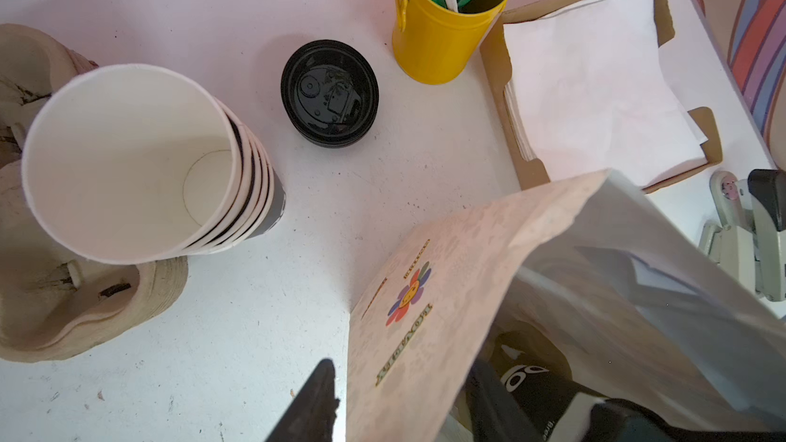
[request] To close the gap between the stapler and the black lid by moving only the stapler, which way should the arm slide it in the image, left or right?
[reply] Left
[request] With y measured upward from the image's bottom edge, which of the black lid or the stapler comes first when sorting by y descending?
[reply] The black lid
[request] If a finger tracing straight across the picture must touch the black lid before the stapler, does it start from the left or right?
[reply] Left
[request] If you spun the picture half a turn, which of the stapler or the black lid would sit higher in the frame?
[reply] The stapler
